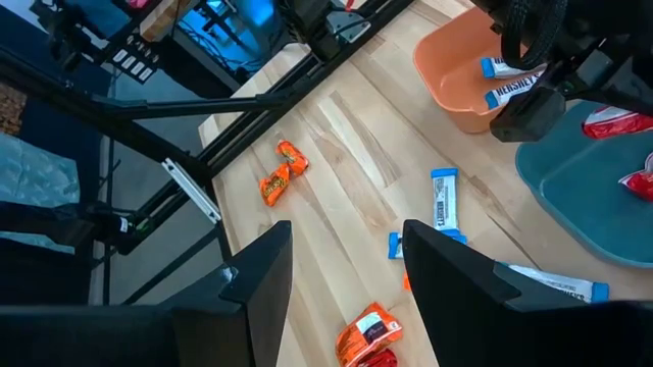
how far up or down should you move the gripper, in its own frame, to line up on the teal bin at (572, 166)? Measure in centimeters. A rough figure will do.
Down: 5 centimetres

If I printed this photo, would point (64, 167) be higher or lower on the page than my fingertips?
Higher

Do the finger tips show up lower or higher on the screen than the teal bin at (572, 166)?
Lower

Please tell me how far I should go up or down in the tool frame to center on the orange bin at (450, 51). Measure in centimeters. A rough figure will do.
Up: 7 centimetres

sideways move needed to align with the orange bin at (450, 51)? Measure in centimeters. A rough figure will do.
Right: 17 centimetres

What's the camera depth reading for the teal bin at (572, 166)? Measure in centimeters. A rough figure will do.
Approx. 36 centimetres

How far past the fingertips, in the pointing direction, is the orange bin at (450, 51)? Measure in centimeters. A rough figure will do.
Approx. 41 centimetres

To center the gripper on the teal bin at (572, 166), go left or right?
Right

